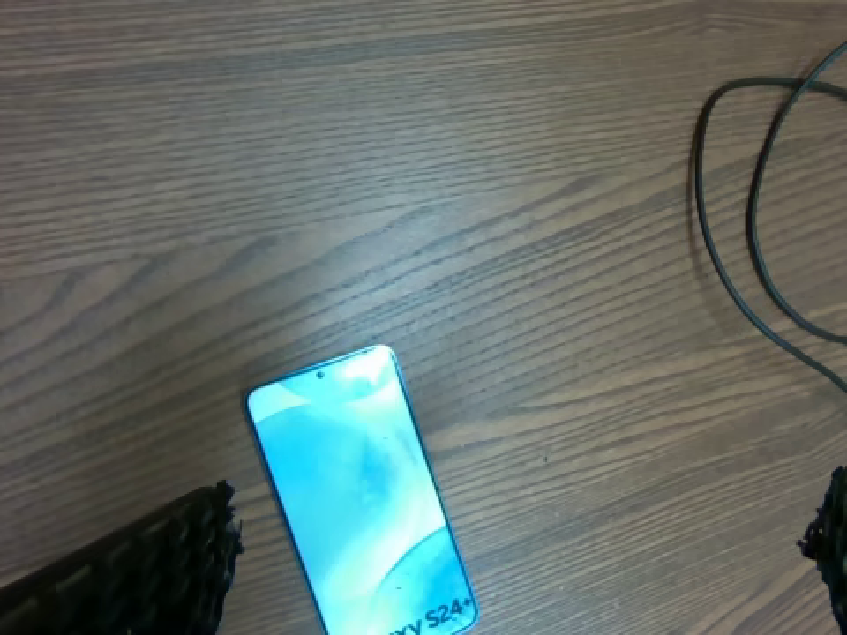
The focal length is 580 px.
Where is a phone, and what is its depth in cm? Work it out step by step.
Pixel: (329, 413)
Edges: (290, 530), (434, 483)
Size in pixels = √((434 − 290)² + (530 − 483)²) = 151 px
True size ≈ 7.3 cm
Depth = focal length × true size / size in pixels = 580 × 7.3 / 151 = 28.0 cm
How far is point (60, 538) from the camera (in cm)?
25.2
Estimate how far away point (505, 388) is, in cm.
32.2
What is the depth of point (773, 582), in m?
0.377
